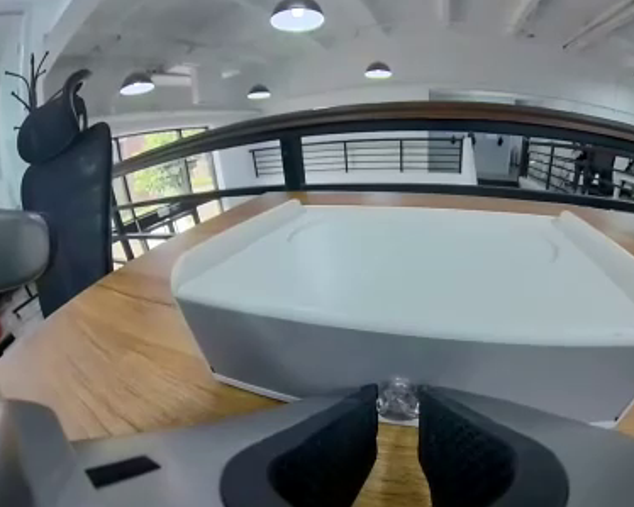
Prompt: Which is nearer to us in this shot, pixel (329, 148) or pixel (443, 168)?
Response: It's pixel (443, 168).

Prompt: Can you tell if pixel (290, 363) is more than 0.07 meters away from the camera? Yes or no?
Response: yes

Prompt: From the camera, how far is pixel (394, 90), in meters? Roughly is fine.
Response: Somewhere near 4.9 meters.

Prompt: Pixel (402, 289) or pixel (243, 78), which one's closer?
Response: I'd say pixel (402, 289).

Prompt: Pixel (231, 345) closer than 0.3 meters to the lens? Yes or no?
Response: yes

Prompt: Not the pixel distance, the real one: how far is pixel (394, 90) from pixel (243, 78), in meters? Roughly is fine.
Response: They're about 3.3 meters apart.

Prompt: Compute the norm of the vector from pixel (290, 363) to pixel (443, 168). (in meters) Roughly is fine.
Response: It comes to 6.0 meters.

